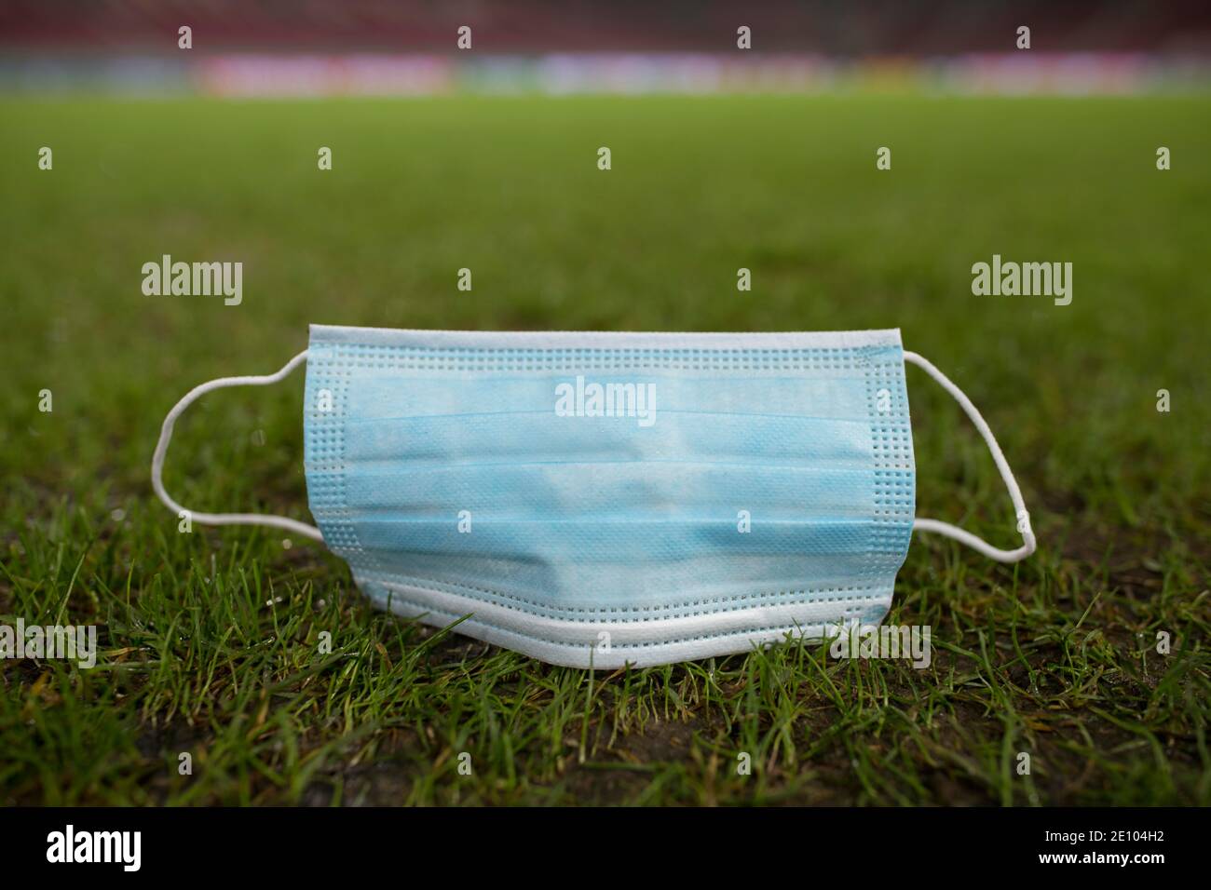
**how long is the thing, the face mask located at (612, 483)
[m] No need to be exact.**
0.25 metres

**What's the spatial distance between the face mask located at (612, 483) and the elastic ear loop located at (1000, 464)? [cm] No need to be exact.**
12 centimetres

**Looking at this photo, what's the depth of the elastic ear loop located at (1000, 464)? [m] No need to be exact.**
0.37 metres

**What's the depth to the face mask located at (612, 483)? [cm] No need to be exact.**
35 centimetres

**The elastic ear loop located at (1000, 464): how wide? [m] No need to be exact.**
0.03 metres

